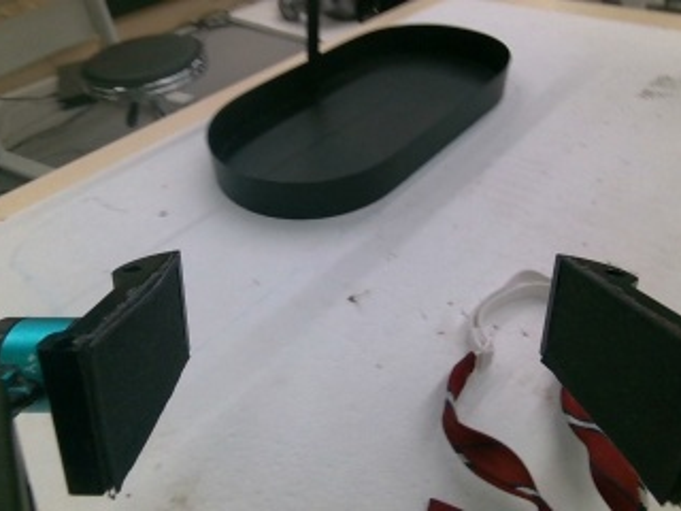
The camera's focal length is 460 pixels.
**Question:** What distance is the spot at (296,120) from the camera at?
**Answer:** 40.5 centimetres

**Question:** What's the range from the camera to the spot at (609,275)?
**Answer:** 9.2 centimetres

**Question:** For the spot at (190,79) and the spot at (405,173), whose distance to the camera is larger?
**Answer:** the spot at (190,79)

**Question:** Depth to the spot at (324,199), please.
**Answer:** 29.7 centimetres

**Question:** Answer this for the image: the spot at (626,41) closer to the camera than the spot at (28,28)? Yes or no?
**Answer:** yes

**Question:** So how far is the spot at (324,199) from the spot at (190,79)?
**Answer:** 98.2 centimetres

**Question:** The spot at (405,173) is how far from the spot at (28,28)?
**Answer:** 179.7 centimetres

